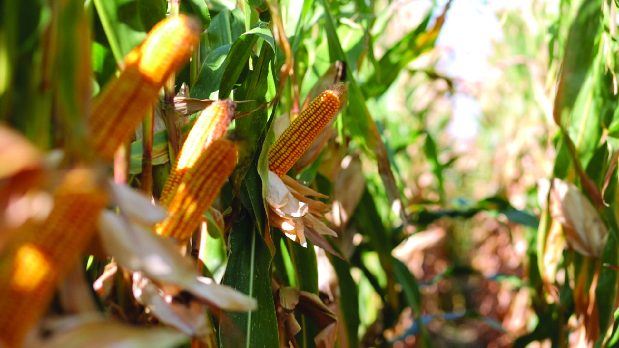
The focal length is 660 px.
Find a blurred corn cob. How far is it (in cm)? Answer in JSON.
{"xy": [140, 83], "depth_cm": 60.8}
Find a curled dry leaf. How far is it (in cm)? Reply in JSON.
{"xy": [164, 262], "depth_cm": 60.2}
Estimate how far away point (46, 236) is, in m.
0.546
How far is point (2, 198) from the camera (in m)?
0.554
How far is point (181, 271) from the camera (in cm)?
61.1
